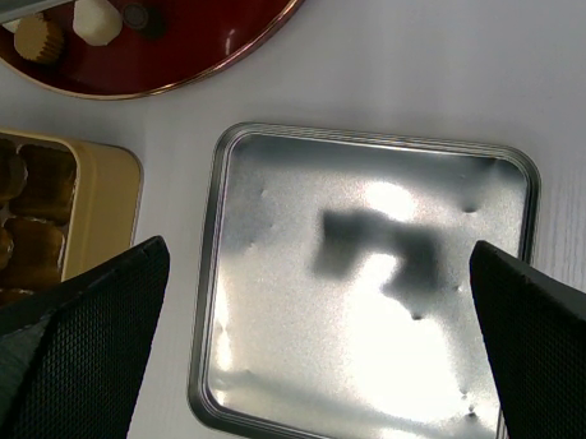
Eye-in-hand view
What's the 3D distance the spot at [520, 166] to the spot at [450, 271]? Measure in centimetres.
6.9 cm

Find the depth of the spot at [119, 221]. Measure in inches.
12.5 in

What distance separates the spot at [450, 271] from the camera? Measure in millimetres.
275 mm

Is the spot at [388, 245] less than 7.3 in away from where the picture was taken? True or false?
false

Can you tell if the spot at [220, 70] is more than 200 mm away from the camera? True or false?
true

